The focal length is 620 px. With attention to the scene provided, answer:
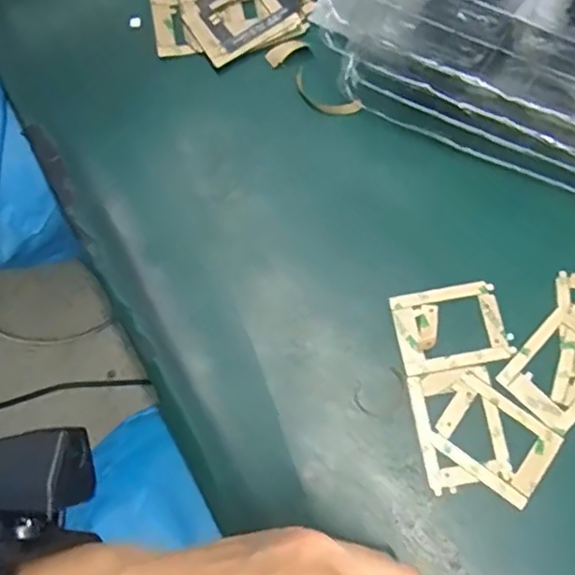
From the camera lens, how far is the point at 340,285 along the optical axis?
318 millimetres

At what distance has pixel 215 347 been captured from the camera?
1.019ft

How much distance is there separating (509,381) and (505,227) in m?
0.079

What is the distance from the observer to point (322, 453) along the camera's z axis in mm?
300

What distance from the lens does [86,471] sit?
246mm

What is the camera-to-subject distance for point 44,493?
0.223 meters

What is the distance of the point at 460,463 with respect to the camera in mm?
298

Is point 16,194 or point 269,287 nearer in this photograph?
point 269,287

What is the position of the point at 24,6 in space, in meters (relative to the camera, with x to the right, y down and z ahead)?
(-0.163, -0.174, 0.375)

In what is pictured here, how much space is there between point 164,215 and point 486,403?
0.620 ft

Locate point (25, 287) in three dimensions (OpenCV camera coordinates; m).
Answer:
(-0.436, 0.000, 1.023)

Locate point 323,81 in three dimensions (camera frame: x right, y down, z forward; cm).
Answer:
(2.0, -11.3, 33.9)

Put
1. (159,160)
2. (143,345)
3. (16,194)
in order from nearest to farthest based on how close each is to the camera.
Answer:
1. (143,345)
2. (159,160)
3. (16,194)

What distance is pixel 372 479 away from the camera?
0.297 meters

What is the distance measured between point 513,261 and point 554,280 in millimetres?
22

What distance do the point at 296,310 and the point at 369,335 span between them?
38 millimetres

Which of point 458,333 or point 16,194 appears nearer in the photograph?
point 458,333

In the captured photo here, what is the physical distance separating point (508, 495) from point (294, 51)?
9.98 inches

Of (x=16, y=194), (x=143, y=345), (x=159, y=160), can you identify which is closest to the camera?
(x=143, y=345)

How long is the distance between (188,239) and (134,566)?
0.156 metres

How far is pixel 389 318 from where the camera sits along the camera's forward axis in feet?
1.032

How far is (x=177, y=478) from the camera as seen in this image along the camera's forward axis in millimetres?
426
